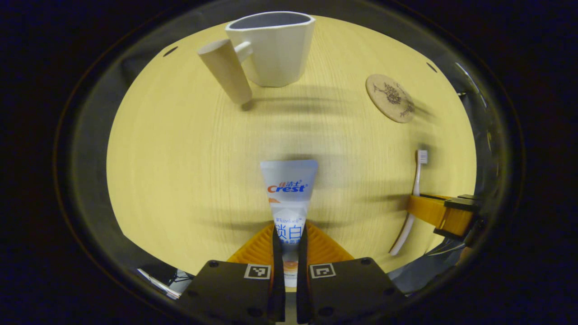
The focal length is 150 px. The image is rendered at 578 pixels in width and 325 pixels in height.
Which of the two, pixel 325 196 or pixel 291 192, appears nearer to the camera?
pixel 291 192

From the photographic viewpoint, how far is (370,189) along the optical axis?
15.6 cm

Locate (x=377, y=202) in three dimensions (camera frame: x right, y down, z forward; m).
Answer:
(0.115, 0.057, 0.155)

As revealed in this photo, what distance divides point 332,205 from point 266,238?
3.44 inches

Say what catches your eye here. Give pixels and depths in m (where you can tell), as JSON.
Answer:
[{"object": "pale wooden desktop", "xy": [180, 171], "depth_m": 0.156}, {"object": "white cup", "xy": [275, 47]}, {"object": "round cork coaster", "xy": [390, 98], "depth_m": 0.158}]

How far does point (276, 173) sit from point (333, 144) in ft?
0.267

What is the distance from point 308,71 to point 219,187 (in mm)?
213

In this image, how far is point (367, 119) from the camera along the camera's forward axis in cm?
16.0

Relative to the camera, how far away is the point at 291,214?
10.7 centimetres

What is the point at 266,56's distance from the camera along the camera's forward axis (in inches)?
3.92

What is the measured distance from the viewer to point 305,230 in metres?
0.117

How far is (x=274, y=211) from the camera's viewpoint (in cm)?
11.1

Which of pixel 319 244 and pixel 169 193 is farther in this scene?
pixel 169 193

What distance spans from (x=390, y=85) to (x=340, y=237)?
280 millimetres

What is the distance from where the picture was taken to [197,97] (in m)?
0.160

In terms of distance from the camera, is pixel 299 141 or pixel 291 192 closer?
pixel 291 192

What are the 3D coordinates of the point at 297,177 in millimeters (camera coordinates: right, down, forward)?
(7, 12, 113)

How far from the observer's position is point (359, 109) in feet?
0.526
